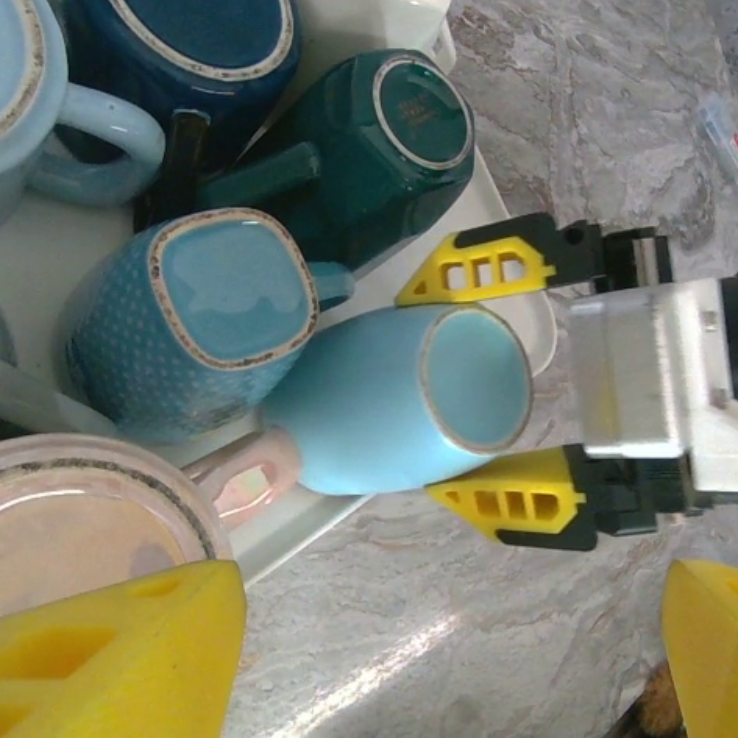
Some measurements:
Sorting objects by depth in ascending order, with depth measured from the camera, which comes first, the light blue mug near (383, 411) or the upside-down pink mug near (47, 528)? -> The upside-down pink mug.
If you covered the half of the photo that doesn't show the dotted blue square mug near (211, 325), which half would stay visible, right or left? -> Left.
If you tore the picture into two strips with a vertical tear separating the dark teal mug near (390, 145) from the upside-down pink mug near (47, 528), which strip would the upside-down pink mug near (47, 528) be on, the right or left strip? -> Left.
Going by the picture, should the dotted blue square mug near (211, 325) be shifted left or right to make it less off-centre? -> Right.
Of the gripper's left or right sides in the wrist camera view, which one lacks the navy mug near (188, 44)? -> Right.
